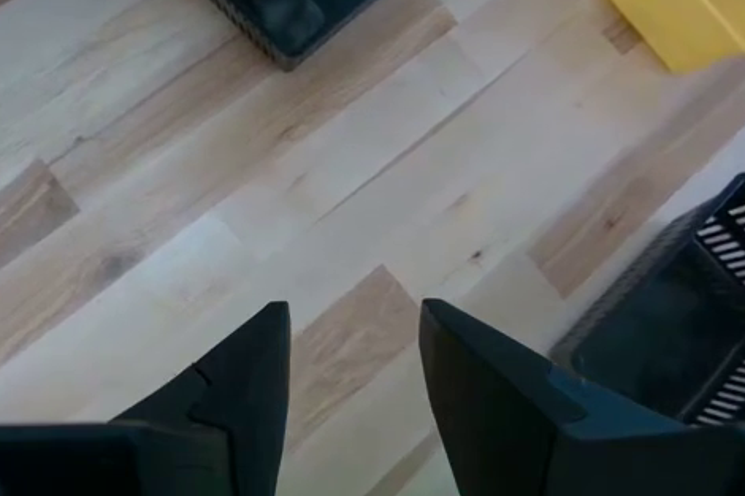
Q1. Must the jaws be moved left so they line up with the black basket at (691, 338)? Write 1 for yes and 0 for no.
A1. 0

Q2. In this image, how far are the gripper's fingertips from the yellow basket at (695, 5) (cm)? Leave out the unit.
A2. 33.4

